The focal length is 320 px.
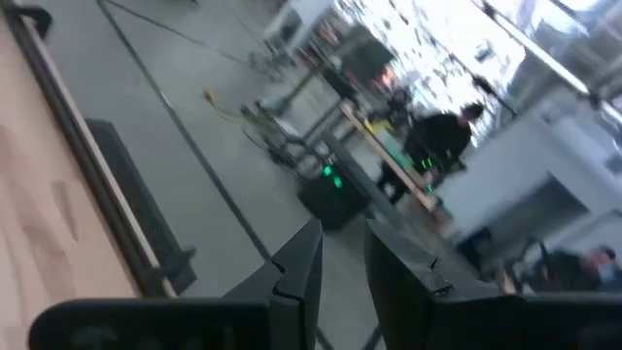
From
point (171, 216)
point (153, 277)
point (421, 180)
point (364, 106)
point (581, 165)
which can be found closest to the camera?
point (153, 277)

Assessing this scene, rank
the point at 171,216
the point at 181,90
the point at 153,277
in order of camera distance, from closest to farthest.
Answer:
the point at 153,277 < the point at 171,216 < the point at 181,90

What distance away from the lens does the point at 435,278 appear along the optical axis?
0.065 meters

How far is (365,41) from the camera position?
304.8cm

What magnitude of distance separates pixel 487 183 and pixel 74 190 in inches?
171.52

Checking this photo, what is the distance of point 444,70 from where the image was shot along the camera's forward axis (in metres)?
4.173

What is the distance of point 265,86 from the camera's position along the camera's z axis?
4.623 metres

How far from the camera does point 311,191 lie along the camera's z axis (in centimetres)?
300.4

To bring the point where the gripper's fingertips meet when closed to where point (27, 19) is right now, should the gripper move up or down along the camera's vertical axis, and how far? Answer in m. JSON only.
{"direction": "up", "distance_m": 0.327}

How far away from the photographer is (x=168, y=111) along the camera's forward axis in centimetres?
243.3

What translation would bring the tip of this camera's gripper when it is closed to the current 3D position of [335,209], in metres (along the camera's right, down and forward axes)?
(0.210, 0.285, 2.790)

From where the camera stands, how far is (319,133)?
3398 millimetres

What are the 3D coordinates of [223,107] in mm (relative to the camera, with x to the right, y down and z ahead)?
(-897, -697, 3179)

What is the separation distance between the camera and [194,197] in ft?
6.448

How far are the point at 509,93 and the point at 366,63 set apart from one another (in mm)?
2128

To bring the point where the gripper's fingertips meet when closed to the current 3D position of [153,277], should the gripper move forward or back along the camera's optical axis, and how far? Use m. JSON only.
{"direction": "forward", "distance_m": 0.319}

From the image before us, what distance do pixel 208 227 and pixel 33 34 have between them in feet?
4.579

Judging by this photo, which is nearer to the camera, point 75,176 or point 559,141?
point 75,176

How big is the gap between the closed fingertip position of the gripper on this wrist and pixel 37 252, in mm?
433

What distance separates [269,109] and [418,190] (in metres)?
1.996

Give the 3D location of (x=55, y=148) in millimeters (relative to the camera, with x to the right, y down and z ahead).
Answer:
(-397, -44, 483)

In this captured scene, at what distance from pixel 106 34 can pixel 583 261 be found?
4987mm

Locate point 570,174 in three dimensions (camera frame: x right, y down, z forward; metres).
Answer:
(3.068, -0.023, 3.698)

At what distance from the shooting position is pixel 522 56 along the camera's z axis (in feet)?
12.693

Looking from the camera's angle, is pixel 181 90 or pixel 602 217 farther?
pixel 602 217

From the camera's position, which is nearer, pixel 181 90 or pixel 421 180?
pixel 181 90

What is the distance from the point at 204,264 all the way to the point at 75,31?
2.009 metres
